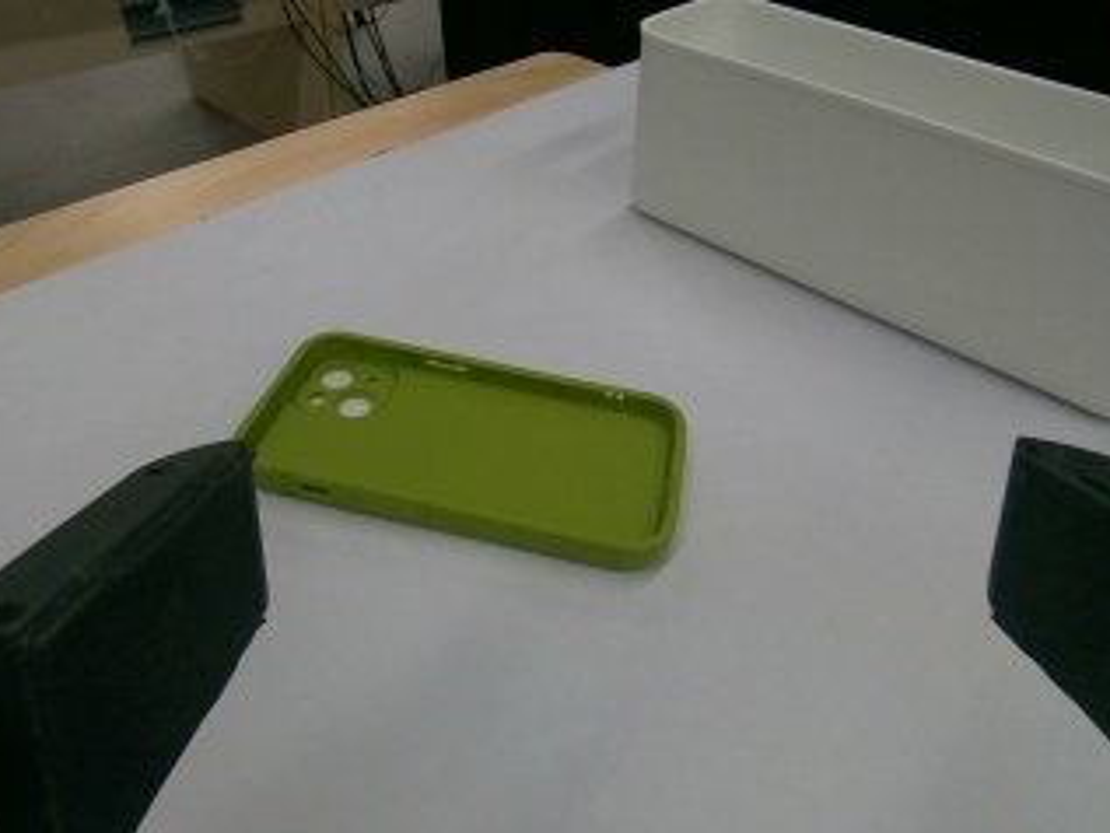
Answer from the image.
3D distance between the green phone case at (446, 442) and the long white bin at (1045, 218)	24.1 centimeters
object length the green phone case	15.3 centimeters
